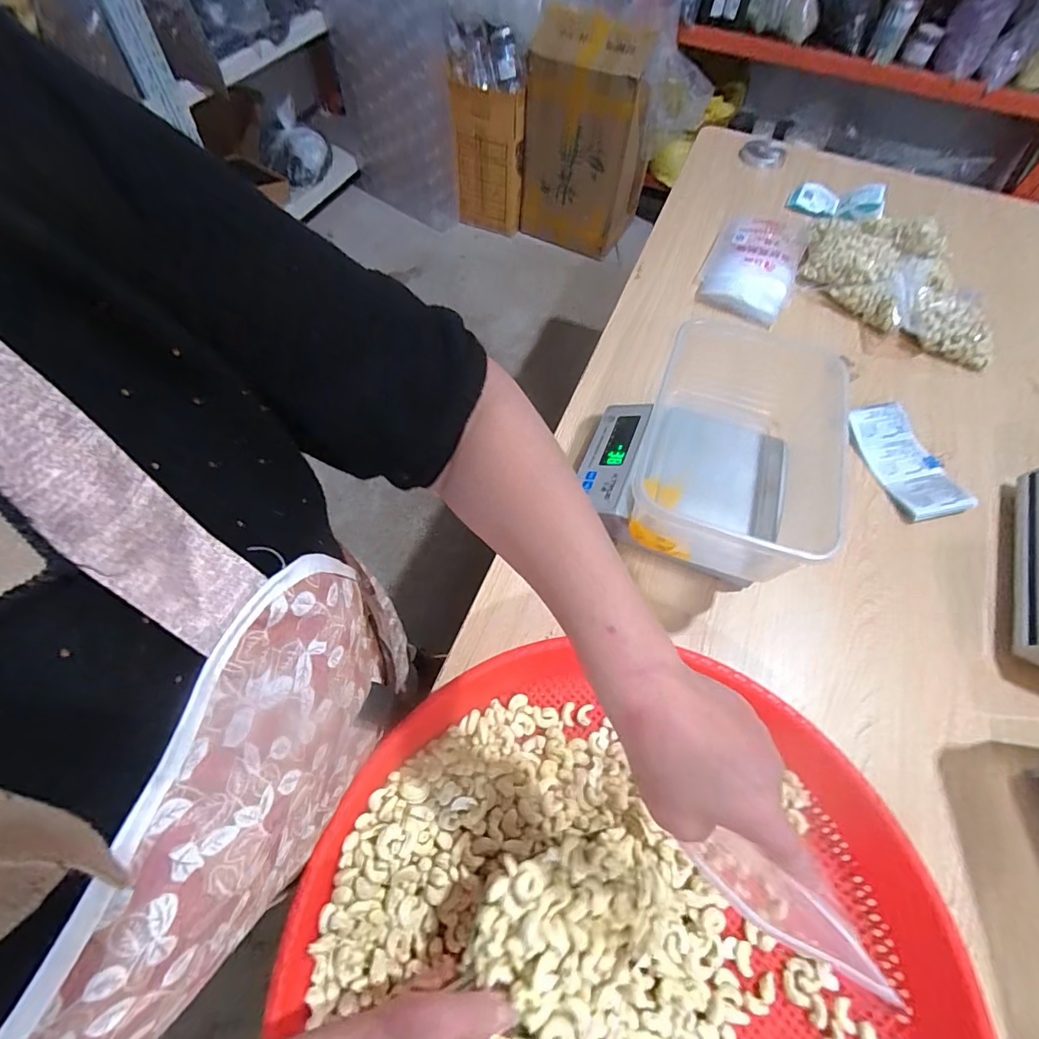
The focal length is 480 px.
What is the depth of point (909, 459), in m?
0.665
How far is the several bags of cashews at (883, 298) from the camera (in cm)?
78.9
